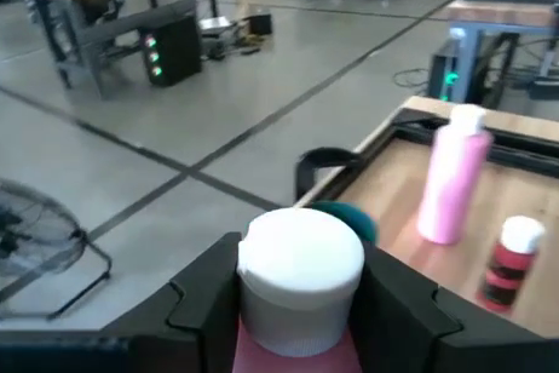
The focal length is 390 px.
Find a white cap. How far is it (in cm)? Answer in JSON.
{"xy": [522, 229], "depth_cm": 33.9}
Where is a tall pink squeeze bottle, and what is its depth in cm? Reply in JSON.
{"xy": [462, 138], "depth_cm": 39.2}
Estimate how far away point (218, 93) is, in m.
3.299
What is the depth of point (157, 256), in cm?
174.0
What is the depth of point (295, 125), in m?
2.705
